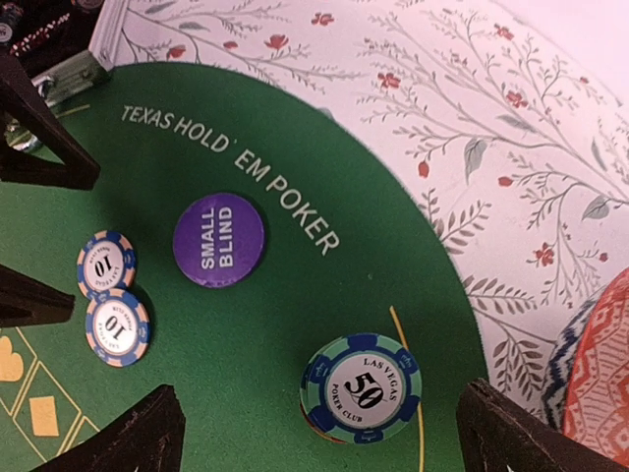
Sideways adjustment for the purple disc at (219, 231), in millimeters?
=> 47mm left
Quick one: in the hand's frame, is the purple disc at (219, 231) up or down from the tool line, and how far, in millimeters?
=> 22mm up
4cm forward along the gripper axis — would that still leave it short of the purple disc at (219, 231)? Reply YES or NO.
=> YES
